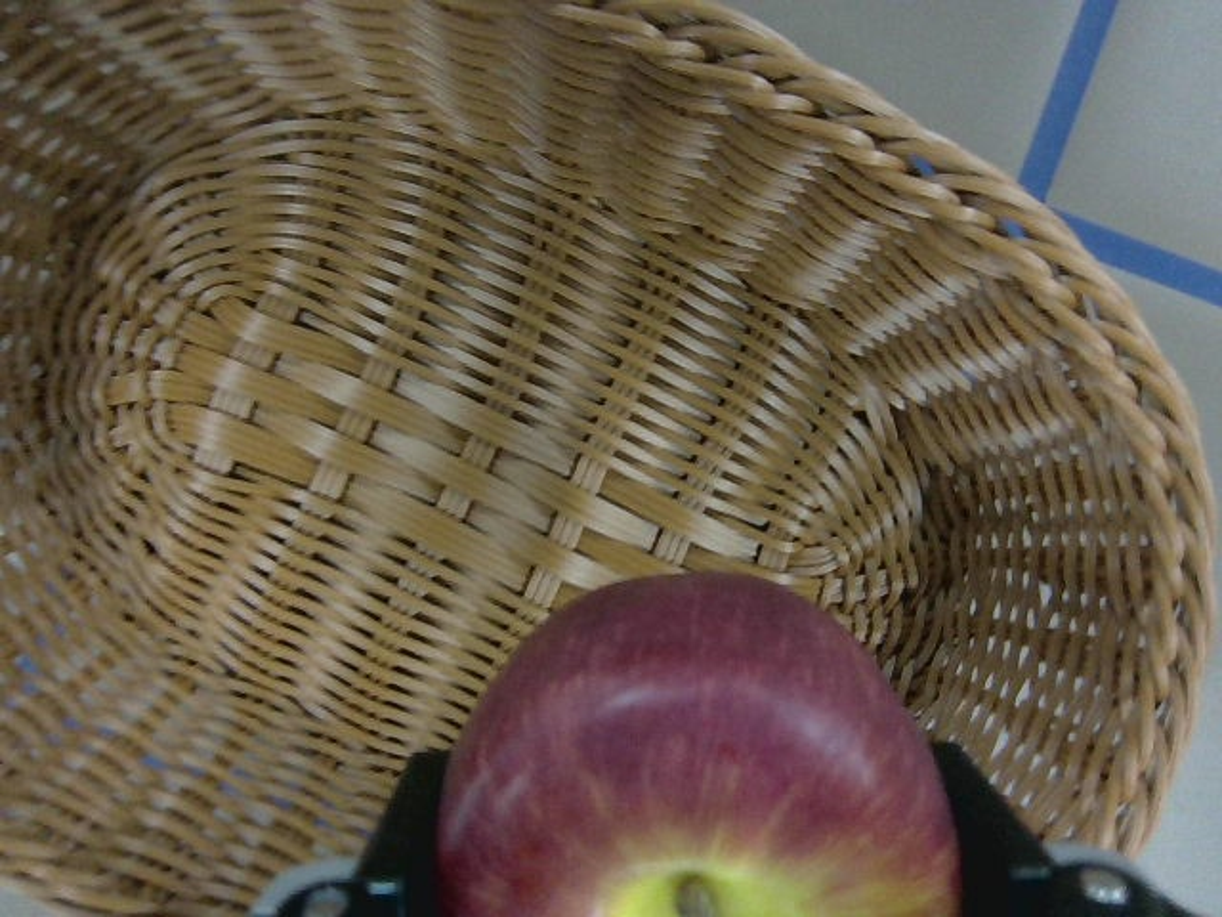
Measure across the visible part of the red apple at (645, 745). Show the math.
Real size ~ 6.6 cm
Opposite edges: (457, 745), (927, 745)
Size in the image = 927 - 457 = 470 px
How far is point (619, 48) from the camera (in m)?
0.173
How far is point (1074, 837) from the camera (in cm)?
18.0
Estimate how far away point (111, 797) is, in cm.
21.3
